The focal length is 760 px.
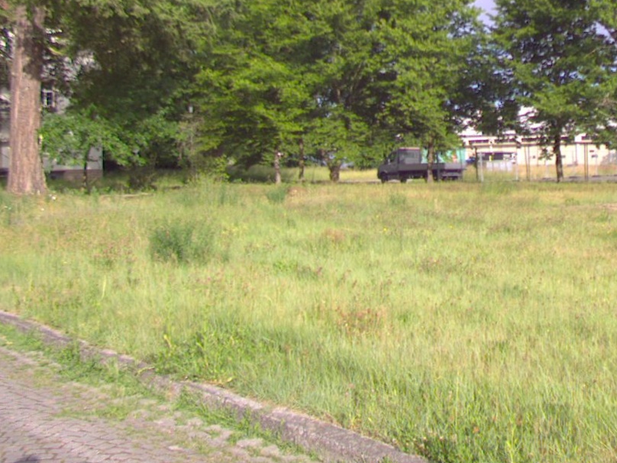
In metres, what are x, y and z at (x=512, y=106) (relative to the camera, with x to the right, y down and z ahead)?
(8.05, -4.77, 29.14)

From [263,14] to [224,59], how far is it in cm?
391

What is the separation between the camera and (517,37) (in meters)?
30.4

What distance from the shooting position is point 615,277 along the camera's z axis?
8.59 m

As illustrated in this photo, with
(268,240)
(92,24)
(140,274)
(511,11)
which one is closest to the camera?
(140,274)

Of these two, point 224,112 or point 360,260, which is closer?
point 360,260

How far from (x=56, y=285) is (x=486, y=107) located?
85.4 feet

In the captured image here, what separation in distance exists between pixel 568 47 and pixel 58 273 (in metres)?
24.0

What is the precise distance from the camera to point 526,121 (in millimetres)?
30348

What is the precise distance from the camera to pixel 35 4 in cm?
2219

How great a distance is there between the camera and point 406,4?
108 ft

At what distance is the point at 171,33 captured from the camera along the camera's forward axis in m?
23.9

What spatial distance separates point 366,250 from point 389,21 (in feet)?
85.0

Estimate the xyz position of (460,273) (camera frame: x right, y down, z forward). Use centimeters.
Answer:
(183, 51, 908)

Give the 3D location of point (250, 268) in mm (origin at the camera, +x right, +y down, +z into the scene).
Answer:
(-721, 452, 10200)

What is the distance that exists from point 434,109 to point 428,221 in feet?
58.4

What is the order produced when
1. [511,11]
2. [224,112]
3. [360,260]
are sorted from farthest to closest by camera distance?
[224,112] → [511,11] → [360,260]

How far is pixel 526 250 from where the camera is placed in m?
10.4

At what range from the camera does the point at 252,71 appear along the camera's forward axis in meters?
33.1

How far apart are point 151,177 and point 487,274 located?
22603 millimetres

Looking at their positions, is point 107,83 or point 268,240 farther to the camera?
point 107,83

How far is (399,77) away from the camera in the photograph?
36974 millimetres

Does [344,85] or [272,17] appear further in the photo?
[344,85]
